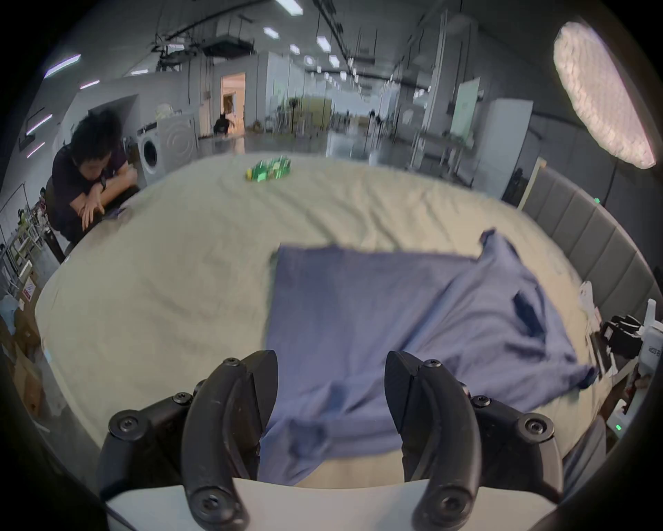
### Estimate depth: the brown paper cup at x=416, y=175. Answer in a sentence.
I can't see the brown paper cup here.

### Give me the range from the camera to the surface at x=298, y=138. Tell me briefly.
Depth: 428.9cm.

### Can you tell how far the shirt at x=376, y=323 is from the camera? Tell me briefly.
About 23.7cm.

